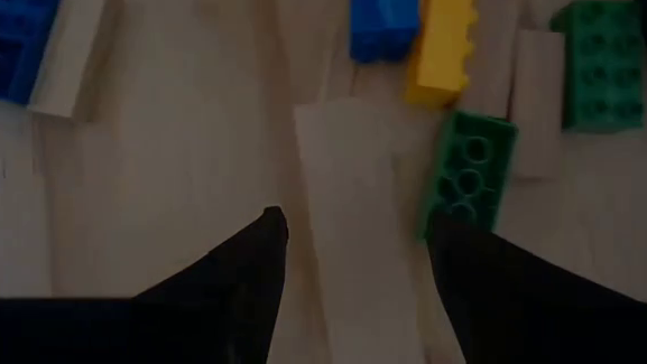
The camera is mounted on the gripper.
Measured along the approach axis, the fingertips are short of the wooden block @ (349, 217) by 7.1 cm.
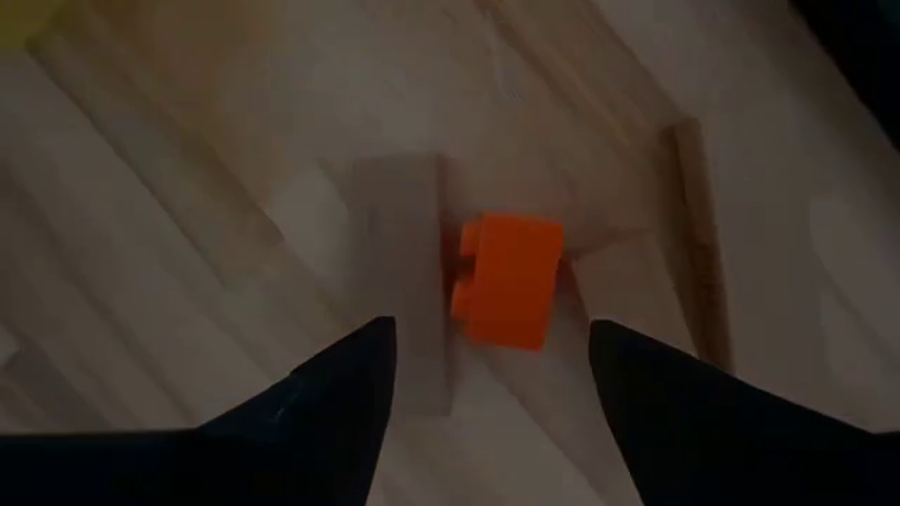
Measured along the approach axis, the fingertips are short of the tan wooden block @ (408, 281) by 2.7 cm.
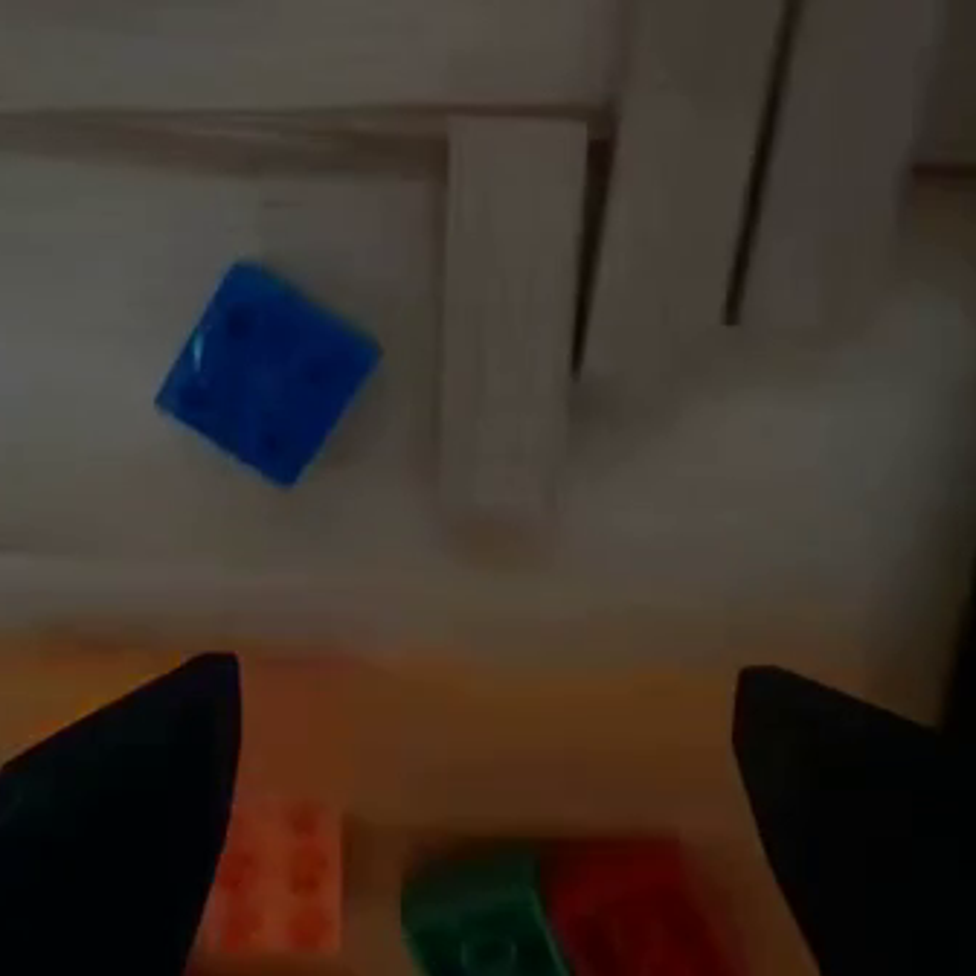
Measured along the approach axis, the fingertips are short of the small blue brick @ (262, 370) by 8.1 cm.
